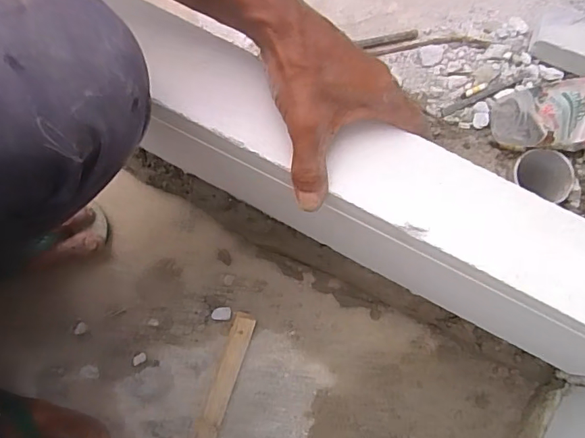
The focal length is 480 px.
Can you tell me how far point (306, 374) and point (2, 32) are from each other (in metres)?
0.463

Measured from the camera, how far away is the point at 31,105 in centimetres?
23.6

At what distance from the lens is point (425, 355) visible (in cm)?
58.0

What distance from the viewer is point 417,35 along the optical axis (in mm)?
684

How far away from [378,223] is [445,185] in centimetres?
5.9

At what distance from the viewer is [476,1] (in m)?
0.703

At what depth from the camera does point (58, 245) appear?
1.899ft

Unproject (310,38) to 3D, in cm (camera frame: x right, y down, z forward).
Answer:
(1.2, -12.0, 32.6)

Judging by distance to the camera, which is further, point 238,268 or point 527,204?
point 238,268

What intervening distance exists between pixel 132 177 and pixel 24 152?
378 mm

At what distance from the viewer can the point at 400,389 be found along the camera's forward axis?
22.47 inches

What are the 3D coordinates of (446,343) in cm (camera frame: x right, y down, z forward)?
(19.1, 15.5, 58.6)

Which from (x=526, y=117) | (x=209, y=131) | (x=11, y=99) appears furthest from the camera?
(x=526, y=117)

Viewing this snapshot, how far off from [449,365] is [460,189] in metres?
0.297

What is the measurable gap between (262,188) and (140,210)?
6.87 inches

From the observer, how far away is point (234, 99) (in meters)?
0.392

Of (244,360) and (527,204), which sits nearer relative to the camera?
(527,204)

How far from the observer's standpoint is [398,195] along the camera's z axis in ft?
1.204

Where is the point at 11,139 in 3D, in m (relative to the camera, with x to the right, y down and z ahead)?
(-0.142, -0.040, 0.245)

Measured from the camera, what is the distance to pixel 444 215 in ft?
1.193

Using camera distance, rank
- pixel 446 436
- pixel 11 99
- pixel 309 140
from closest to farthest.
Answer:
pixel 11 99, pixel 309 140, pixel 446 436

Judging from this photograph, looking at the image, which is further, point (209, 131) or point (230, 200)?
point (230, 200)

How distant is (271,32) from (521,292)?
257 millimetres
